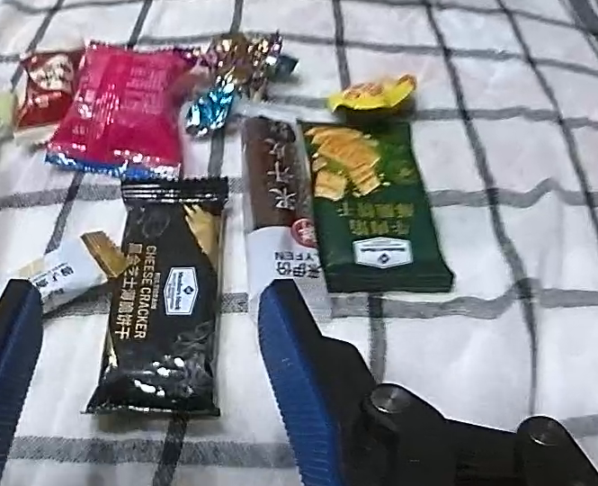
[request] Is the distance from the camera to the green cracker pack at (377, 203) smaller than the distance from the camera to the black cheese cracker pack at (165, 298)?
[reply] no
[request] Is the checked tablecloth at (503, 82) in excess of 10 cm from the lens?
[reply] yes
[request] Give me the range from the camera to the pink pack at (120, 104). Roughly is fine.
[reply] Approximately 22 cm.
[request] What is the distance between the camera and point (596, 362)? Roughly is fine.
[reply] It's 19 cm away.
